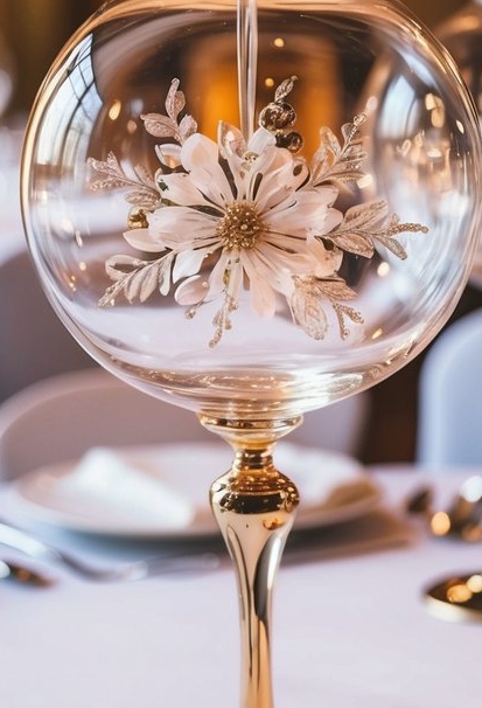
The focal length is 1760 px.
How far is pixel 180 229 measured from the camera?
0.86m

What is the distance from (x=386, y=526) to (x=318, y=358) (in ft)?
2.40

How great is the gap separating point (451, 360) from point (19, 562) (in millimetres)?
1012

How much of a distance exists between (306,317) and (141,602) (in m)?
0.57

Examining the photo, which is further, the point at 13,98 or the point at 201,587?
the point at 13,98

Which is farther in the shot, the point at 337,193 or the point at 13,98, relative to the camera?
the point at 13,98

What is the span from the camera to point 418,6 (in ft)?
25.2

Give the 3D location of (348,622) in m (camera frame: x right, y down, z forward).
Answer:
(0.08, 0.20, 1.34)

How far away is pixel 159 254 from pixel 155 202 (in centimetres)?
3

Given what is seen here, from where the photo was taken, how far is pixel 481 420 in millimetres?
2357

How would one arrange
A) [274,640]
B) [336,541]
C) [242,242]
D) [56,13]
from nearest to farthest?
1. [242,242]
2. [274,640]
3. [336,541]
4. [56,13]

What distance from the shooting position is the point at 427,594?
139 centimetres

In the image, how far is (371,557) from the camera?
1.51 m

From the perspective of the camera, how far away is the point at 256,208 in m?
0.85

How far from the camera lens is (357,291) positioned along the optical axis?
34.4 inches

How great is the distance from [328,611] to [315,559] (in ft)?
0.45

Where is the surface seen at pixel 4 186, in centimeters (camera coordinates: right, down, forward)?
(-60, -42, 439)

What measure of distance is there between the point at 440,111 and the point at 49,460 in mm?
1225

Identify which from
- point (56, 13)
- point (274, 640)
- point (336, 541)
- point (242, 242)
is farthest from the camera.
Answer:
point (56, 13)

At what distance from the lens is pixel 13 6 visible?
23.2ft

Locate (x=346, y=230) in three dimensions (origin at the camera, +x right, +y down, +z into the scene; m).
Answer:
(0.05, -0.06, 0.87)

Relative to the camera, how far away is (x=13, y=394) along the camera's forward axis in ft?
9.83
